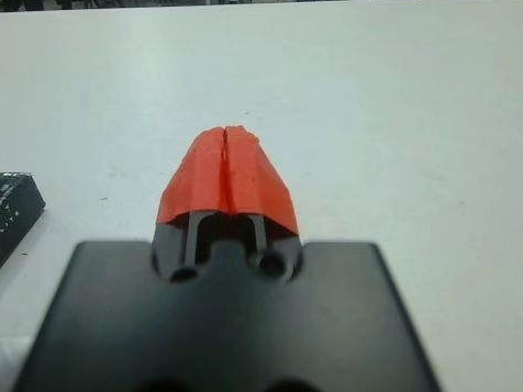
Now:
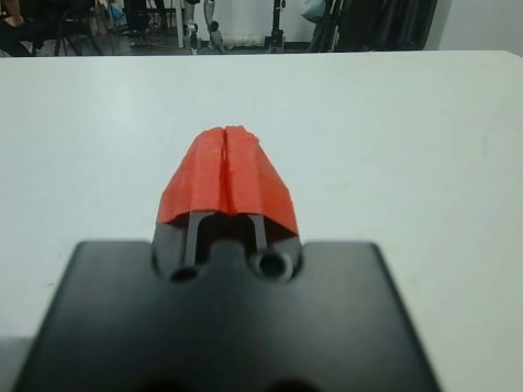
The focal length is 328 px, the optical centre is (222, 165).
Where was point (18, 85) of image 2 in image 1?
[50, 37]
